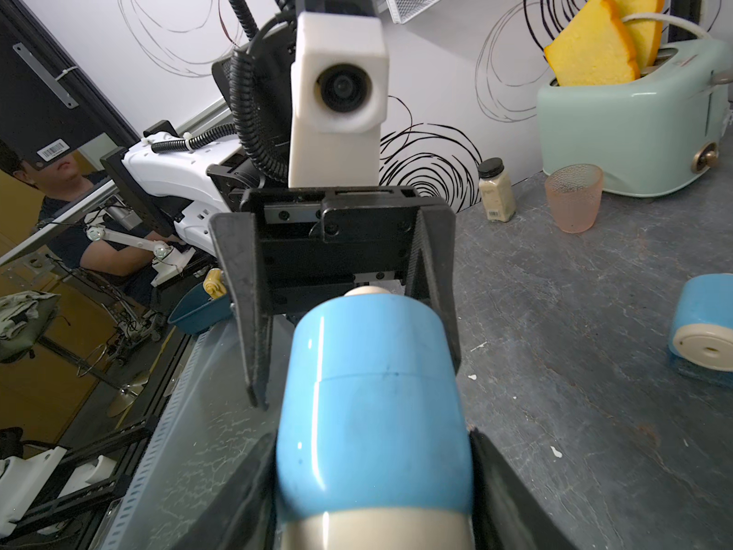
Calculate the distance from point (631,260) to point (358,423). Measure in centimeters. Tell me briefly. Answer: Straight line: 49.7 centimetres.
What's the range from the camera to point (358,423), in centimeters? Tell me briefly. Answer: 7.0 centimetres or so.
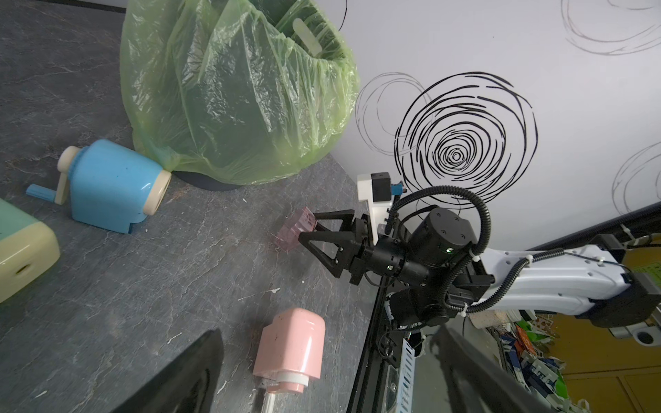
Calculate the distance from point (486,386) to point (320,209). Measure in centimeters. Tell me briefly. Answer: Straight line: 45.6 centimetres.
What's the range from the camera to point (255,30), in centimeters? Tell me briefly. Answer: 18.3 centimetres or so.
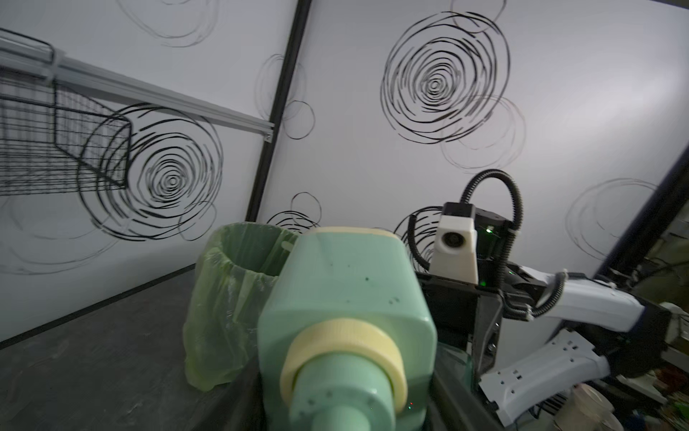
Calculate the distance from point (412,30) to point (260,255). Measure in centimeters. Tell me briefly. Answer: Straight line: 68.8 centimetres.
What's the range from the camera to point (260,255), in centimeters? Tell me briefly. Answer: 53.8 centimetres or so.
